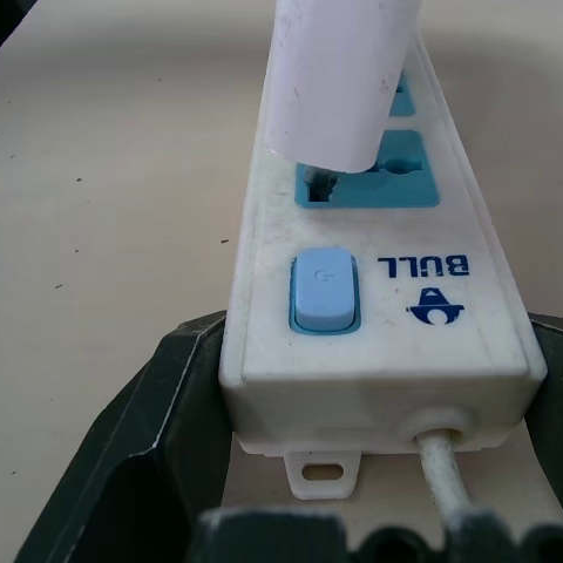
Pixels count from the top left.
If a finger tracing straight across the picture must touch the power strip before the pale blue switch, does it start from the right or left? -> right
If a divider were set up midway between the power strip and the pale blue switch, which compartment would the power strip end up in, from the camera's view: right or left? -> right
